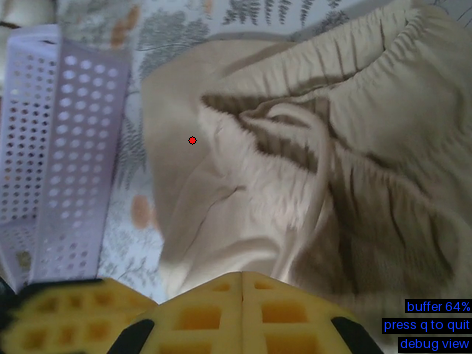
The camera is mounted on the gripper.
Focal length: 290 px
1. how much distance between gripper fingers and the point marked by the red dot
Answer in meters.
0.163
